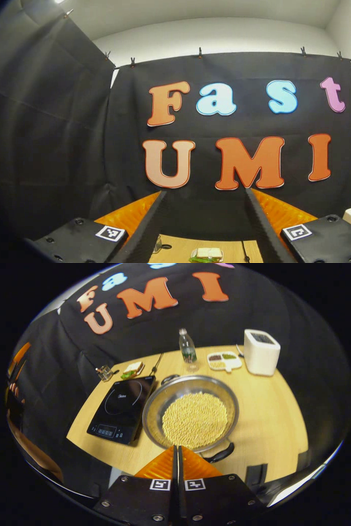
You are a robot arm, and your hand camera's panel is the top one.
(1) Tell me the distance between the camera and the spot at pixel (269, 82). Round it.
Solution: about 80 cm
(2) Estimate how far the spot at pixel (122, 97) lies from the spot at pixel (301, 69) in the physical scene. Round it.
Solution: about 128 cm
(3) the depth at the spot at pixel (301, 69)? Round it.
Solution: about 75 cm
